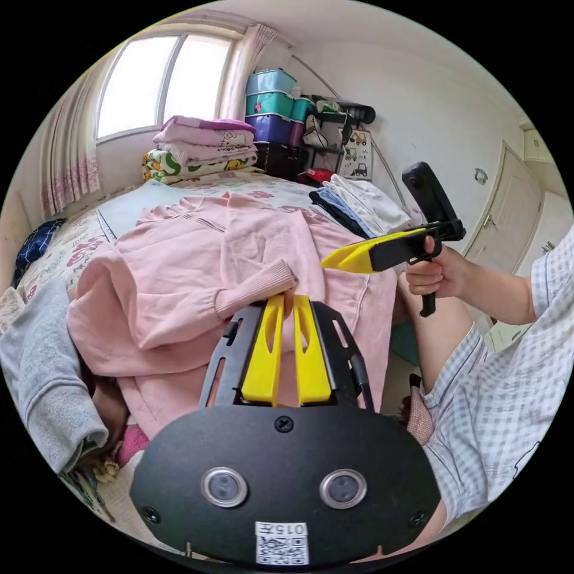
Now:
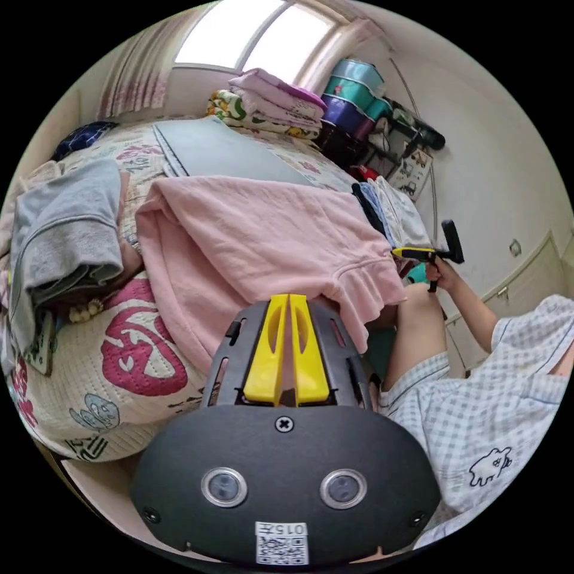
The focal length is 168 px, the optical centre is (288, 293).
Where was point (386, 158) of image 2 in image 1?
[328, 152]
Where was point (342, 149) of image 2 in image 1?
[284, 162]
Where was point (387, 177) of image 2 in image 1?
[336, 170]
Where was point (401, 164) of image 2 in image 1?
[344, 152]
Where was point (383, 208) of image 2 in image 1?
[350, 205]
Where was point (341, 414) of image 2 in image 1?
on the gripper
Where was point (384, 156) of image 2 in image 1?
[325, 151]
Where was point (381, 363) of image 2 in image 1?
[410, 354]
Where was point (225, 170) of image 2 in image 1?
[172, 241]
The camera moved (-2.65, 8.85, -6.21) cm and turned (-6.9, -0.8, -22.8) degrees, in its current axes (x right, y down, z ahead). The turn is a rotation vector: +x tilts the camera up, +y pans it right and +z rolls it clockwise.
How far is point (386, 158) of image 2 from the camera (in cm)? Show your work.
Same point in image 1: (328, 152)
Lens distortion: too large to triangulate
Estimated depth ≈ 188.4 cm
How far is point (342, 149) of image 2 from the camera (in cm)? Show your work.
Same point in image 1: (284, 162)
Lens distortion: too large to triangulate
Estimated depth ≈ 178.5 cm
